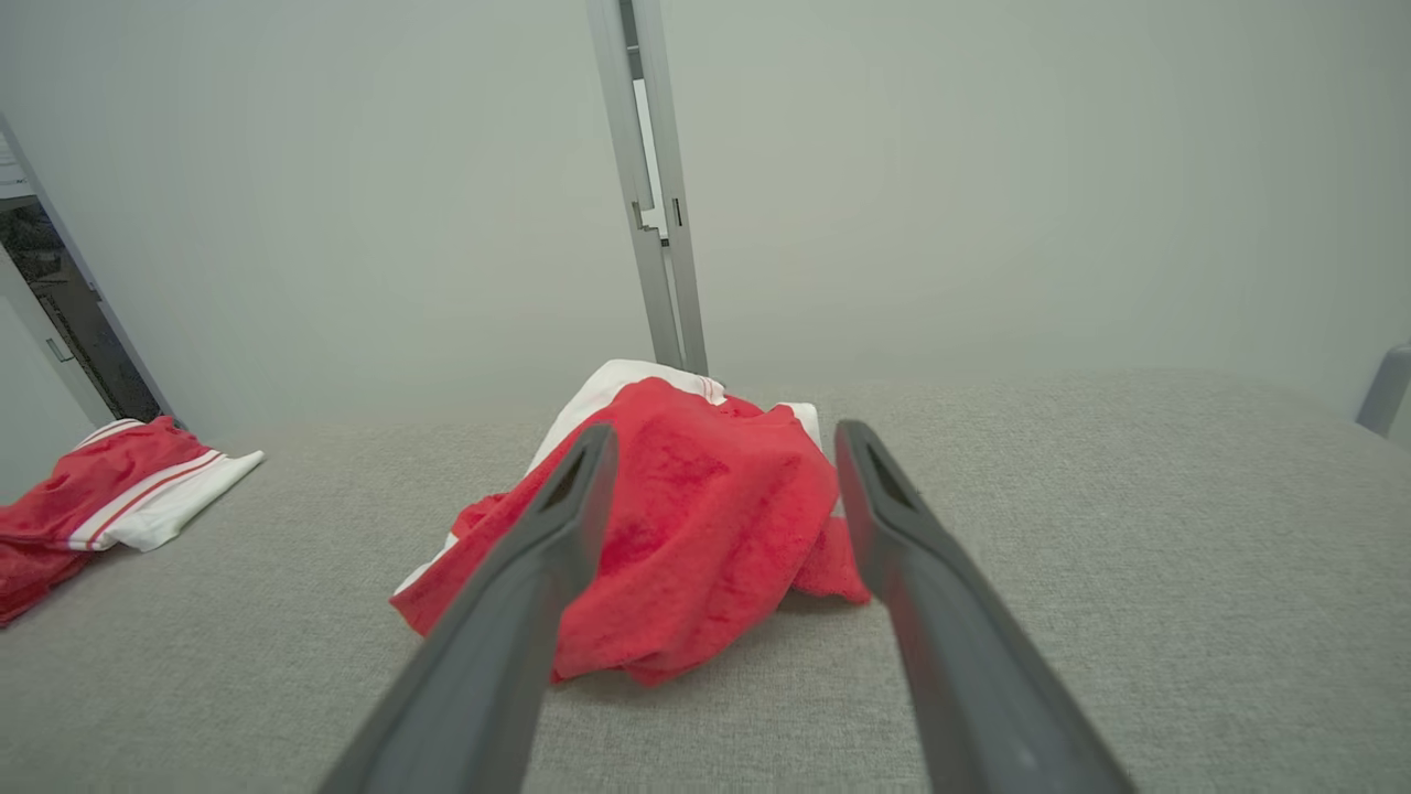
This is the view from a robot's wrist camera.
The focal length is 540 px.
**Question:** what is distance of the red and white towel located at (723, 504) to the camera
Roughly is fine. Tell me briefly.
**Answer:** Estimated at 22 cm.

